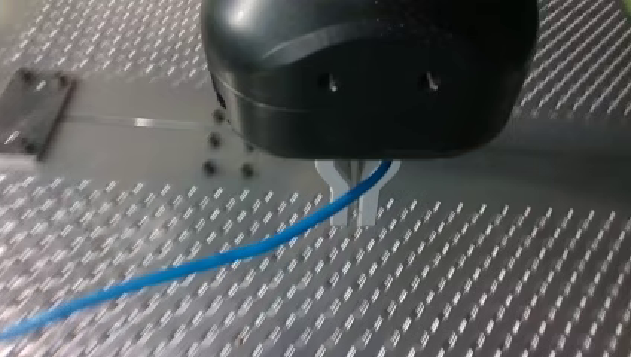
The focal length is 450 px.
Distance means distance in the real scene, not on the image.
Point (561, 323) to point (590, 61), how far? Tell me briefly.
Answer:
My estimate is 356 mm.
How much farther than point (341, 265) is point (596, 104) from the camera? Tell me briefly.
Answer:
156 mm, approximately.
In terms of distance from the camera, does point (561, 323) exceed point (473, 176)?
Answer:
no
